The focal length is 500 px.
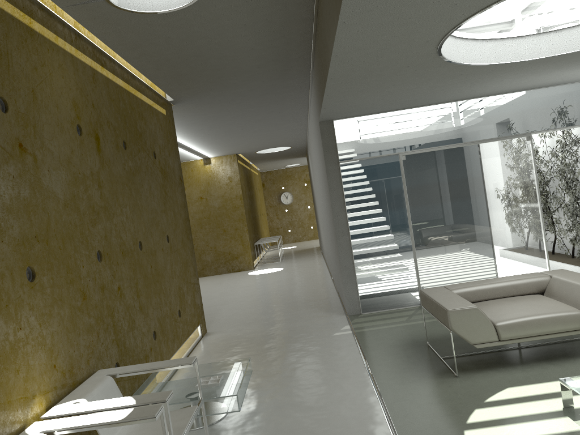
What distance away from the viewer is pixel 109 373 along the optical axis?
11.3ft

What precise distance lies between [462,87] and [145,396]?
193 inches

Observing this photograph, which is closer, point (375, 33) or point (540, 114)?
point (375, 33)

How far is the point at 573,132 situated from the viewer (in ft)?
25.4

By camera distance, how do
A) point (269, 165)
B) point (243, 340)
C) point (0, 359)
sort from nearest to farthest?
point (0, 359), point (243, 340), point (269, 165)

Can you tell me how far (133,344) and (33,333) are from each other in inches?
61.8

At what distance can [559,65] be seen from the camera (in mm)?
5523

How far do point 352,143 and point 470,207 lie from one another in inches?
72.3

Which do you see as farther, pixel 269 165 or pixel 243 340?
pixel 269 165

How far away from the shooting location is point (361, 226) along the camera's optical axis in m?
6.91

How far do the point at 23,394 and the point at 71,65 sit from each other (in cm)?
250

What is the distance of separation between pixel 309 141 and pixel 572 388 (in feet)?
31.1

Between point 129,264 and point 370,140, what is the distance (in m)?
3.75

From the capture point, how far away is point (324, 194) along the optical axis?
8.34 metres

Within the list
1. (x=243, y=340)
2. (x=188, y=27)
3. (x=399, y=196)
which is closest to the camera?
(x=188, y=27)

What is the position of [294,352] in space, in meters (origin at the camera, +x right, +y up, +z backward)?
(0.05, -1.50, -5.61)

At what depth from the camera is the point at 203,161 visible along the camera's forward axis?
14.1 metres

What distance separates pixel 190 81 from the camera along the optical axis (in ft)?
20.0

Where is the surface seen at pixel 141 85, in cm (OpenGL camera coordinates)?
(-172, 153, -583)

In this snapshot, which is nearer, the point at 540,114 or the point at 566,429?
the point at 566,429

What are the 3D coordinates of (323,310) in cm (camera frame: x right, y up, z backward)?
(50, -139, -751)

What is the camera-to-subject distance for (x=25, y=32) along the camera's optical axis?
331cm

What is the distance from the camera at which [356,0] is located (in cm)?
282
